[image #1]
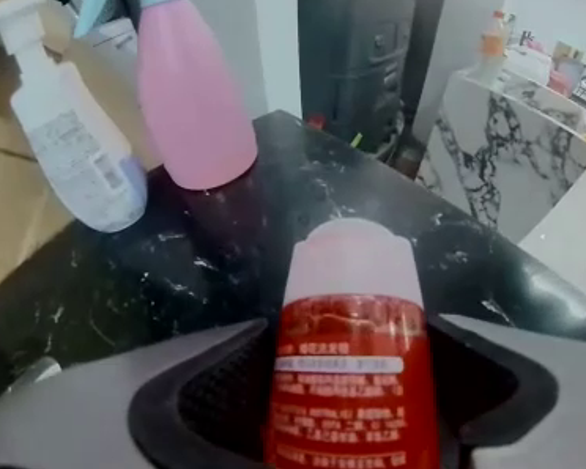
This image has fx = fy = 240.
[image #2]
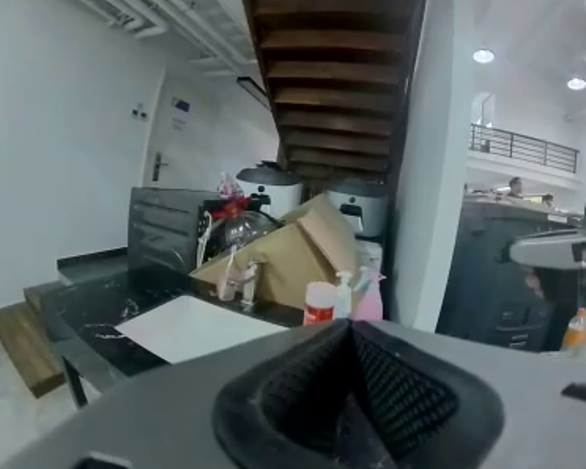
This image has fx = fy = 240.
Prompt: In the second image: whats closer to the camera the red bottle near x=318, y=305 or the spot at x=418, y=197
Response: the red bottle near x=318, y=305

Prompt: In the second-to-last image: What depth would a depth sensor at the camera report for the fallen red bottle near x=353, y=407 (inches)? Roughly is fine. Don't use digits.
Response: two inches

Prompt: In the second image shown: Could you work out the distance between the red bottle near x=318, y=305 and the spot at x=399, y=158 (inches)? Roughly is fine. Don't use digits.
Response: ninety-six inches

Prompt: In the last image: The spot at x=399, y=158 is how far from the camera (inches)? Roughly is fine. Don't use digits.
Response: ninety-four inches

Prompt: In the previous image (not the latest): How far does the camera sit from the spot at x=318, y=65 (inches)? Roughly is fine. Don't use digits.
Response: twenty-four inches

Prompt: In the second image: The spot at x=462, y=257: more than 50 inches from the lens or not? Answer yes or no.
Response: no

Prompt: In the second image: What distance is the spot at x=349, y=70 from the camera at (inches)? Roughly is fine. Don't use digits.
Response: sixty-five inches

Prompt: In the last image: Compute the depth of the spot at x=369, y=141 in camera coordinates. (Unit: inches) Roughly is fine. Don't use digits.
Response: ninety-one inches

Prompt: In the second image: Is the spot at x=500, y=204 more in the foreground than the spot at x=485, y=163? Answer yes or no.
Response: yes

